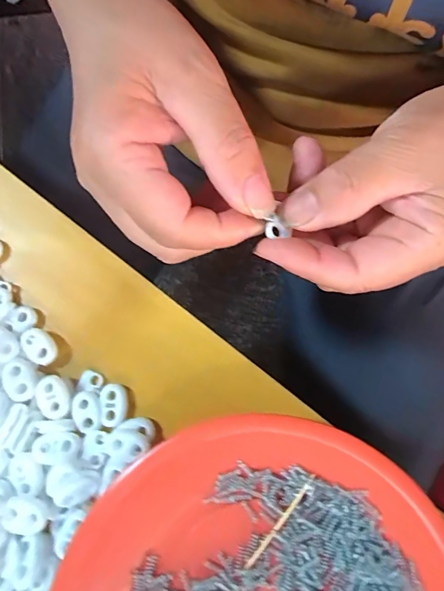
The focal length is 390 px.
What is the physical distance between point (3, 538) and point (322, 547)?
157 mm

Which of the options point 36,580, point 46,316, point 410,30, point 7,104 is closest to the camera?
point 410,30

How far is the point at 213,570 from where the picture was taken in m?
0.211

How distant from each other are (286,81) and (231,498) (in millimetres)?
239

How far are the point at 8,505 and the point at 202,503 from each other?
9.5 centimetres

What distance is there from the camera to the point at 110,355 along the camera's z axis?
0.232 meters

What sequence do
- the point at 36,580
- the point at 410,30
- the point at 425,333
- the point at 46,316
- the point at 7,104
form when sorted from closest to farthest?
the point at 410,30
the point at 36,580
the point at 46,316
the point at 425,333
the point at 7,104

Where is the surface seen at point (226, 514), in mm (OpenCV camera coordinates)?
(3, 114, 215)

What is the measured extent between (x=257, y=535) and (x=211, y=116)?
0.204m

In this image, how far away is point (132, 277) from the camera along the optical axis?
0.239 meters

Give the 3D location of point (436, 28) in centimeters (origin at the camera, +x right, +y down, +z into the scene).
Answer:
(9.9, -12.3, 16.3)

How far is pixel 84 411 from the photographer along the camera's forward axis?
22.0 centimetres

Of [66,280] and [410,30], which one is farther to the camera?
[66,280]

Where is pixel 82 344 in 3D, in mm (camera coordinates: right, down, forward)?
(-81, 27, 233)

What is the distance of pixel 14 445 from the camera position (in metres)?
0.213

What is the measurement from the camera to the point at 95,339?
0.766 feet

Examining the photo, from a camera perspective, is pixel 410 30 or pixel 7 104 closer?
pixel 410 30

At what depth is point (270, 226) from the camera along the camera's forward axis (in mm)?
160

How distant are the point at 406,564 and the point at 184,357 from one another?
0.494 feet

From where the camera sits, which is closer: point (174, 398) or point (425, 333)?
point (174, 398)

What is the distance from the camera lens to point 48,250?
9.50 inches

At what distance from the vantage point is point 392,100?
0.708 ft

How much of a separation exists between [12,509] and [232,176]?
0.194 metres
